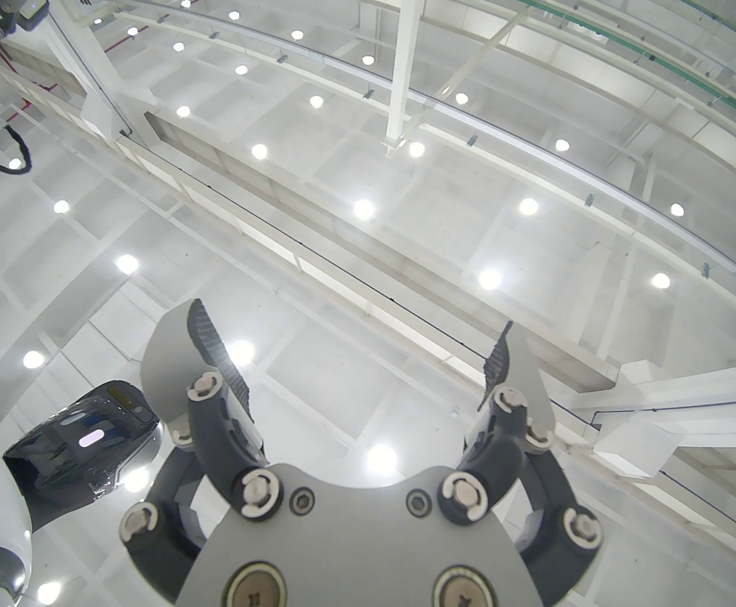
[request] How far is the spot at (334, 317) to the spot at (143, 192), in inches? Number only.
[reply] 177.5
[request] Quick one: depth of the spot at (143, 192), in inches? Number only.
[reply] 200.6
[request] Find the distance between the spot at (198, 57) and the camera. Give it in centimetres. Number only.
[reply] 489.6
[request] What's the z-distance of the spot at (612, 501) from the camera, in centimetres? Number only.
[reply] 308.1
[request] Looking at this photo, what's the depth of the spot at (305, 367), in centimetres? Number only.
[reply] 419.7
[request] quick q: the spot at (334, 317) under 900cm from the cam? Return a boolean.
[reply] true
